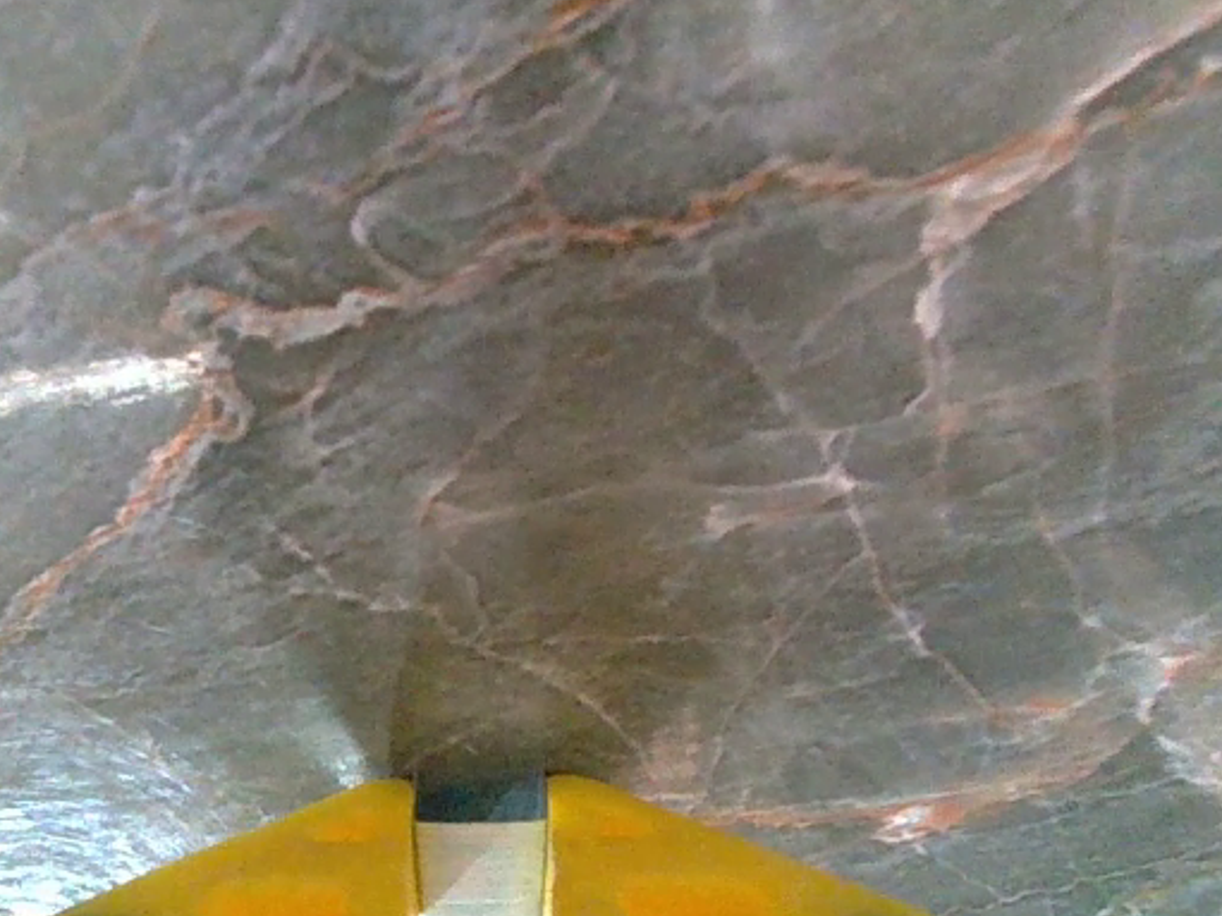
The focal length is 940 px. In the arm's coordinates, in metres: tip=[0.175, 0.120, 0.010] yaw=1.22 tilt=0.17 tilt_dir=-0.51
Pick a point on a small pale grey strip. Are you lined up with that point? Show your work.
Small pale grey strip: at (481, 881)
Going straight down, the gripper lands at: (489, 822)
Gap right in the image ≈ -0.001 m
Gap up in the image ≈ 0.000 m
Image right, in the arm's axes = (cos(yaw), sin(yaw)) = (cos(1.22), sin(1.22)) = (0.344, 0.939)
Image up, in the arm's axes = (-sin(yaw), cos(yaw)) = (-0.939, 0.344)
Move = gap right · image right + gap up · image up = -0.001 · (0.344, 0.939) + 0.000 · (-0.939, 0.344) = (0.000, -0.001) m
New position = tip + move = (0.175, 0.120) + (0.000, -0.001) = (0.175, 0.119) m
Distance to move = √(0.000² + (-0.001)²) = 0.001 m
Lined up (within 0.02 m)? 0.001 < 0.02, so yes
